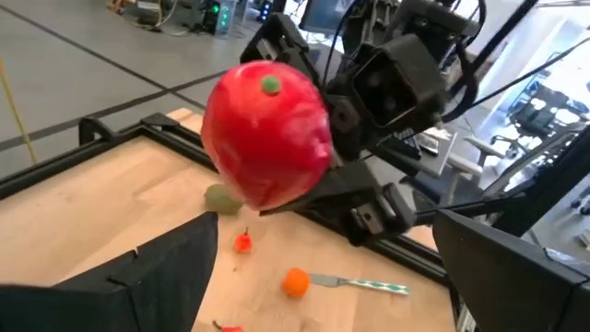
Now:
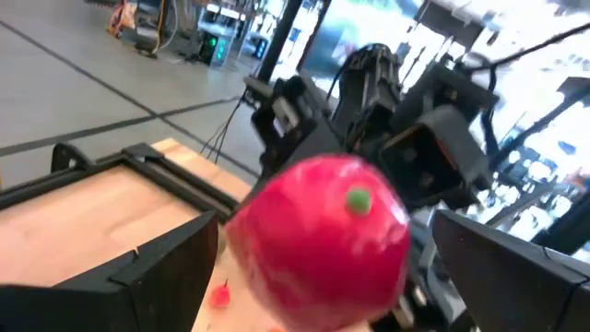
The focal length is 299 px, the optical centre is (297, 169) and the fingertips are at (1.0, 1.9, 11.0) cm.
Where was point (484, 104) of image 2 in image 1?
[456, 31]
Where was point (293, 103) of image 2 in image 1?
[276, 44]
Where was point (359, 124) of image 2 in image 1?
[350, 65]
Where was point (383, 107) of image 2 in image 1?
[367, 46]
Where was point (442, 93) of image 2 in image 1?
[413, 22]
